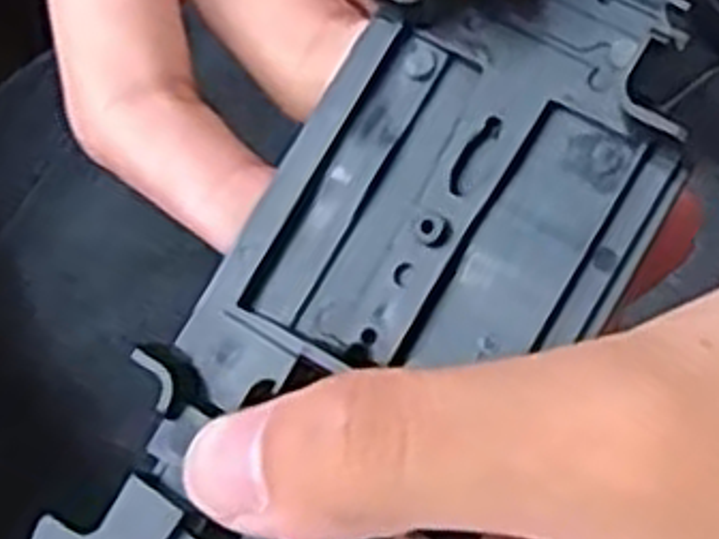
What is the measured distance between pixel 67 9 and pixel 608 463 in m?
0.099

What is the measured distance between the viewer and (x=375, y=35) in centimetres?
16.8

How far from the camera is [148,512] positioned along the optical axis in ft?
0.519

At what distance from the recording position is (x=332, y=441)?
0.133 meters

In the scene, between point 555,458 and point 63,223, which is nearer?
point 555,458

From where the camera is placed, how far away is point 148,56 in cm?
17.7

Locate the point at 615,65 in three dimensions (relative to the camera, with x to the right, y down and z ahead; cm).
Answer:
(3.1, -2.5, 15.3)

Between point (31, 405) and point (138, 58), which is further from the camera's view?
point (31, 405)

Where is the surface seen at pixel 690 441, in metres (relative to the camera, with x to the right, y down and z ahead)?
(0.033, 0.017, 0.125)

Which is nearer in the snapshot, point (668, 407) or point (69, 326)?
point (668, 407)

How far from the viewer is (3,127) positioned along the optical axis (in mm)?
428

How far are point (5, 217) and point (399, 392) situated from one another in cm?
29.7

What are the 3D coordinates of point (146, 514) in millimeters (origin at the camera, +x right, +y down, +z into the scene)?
(-26, 30, 158)

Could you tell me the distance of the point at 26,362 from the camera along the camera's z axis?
1.290 ft

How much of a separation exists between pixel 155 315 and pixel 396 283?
23.8cm

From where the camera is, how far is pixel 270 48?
18.3cm

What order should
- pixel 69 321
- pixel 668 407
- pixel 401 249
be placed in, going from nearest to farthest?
pixel 668 407
pixel 401 249
pixel 69 321

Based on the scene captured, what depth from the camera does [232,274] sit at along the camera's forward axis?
167 mm

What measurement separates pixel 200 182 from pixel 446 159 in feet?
0.112

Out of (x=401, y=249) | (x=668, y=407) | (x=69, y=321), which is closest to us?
(x=668, y=407)

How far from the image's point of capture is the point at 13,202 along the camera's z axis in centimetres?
40.9
